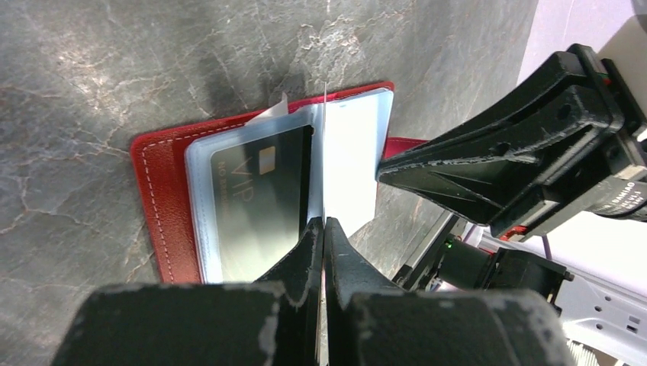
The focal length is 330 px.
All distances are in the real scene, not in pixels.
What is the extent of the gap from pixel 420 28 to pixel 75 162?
0.210 metres

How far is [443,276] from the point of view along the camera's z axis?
45.4cm

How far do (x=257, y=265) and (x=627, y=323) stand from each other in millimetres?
398

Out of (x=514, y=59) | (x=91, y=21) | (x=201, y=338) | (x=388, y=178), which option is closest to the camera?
(x=201, y=338)

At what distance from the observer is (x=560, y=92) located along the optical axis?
0.165 metres

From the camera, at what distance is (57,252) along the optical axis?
0.098 m

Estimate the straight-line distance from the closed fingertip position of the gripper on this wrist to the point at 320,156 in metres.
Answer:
0.038

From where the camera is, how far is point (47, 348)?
105mm

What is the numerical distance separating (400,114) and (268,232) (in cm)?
13.7

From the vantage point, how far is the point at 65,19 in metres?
0.081

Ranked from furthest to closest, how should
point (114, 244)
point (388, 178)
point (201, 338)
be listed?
point (388, 178)
point (114, 244)
point (201, 338)

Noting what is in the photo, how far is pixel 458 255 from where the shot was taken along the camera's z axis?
44.6 centimetres

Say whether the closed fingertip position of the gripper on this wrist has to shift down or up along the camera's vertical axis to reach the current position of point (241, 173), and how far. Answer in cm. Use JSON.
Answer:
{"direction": "up", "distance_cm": 2.3}

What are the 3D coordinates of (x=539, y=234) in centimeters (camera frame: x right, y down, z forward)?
(12.8, 3.0, 19.9)

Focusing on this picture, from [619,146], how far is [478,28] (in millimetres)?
210

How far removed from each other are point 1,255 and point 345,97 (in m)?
0.149

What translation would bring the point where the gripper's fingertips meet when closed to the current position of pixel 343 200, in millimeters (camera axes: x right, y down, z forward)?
(11, -8, 60)

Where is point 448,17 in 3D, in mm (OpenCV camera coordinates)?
(90, -127, 249)

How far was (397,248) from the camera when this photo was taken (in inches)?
13.47

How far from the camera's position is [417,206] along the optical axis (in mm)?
346

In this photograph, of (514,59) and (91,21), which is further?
(514,59)

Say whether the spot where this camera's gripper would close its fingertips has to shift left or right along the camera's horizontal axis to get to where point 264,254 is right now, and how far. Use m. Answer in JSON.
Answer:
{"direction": "left", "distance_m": 0.031}

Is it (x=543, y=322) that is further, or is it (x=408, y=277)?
(x=408, y=277)

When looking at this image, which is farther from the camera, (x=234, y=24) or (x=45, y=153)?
(x=234, y=24)

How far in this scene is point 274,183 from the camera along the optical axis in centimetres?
15.4

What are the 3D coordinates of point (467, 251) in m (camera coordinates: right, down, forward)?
(0.188, 0.091, 0.448)
